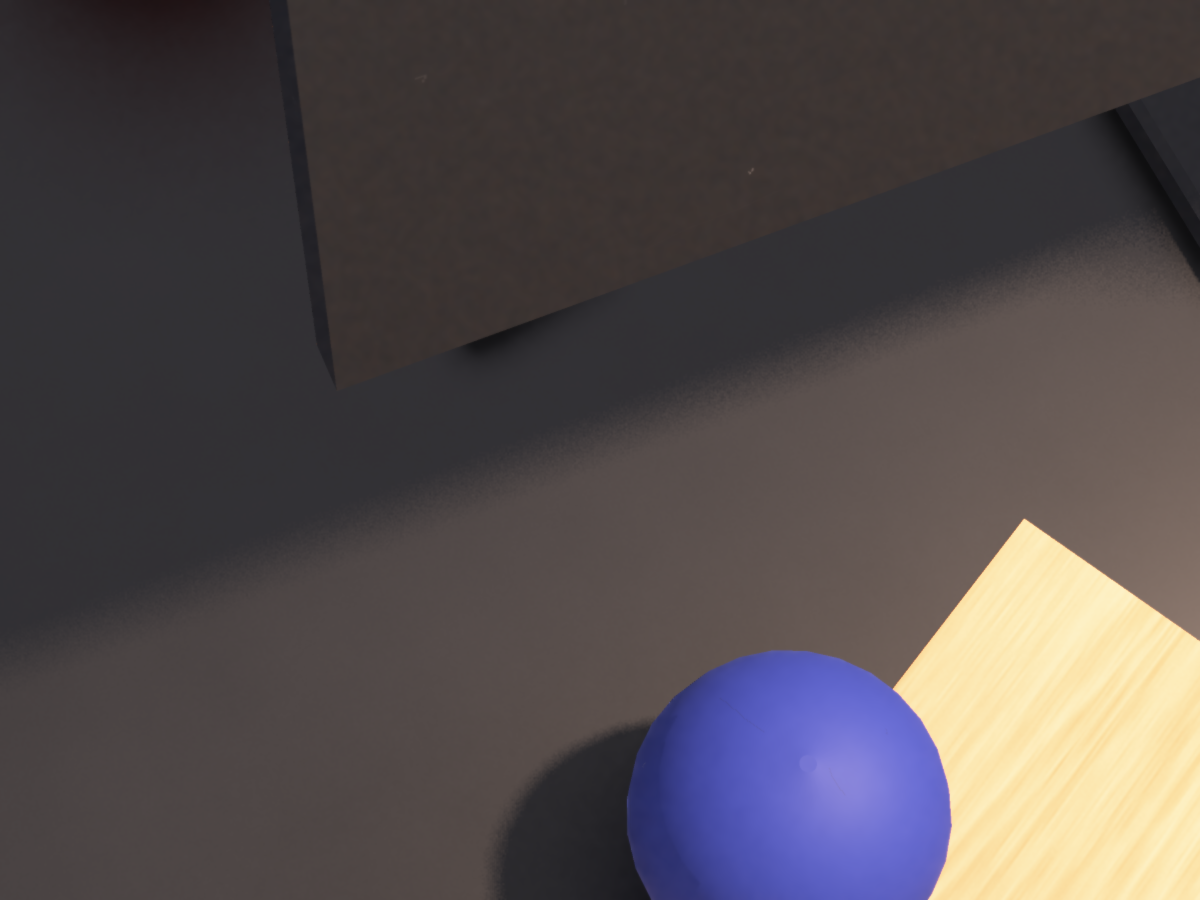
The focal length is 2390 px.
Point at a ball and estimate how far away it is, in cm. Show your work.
Location: (788, 788)
Opposite edges: (632, 775), (945, 775)
Apparent size = 945 − 632 = 313 px
Physical size ≈ 5.4 cm
Depth = focal length × physical size ÷ apparent size = 2390 × 5.4 ÷ 313 = 41.2 cm
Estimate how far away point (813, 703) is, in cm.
40.2
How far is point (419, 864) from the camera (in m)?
0.443
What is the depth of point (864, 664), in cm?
46.3
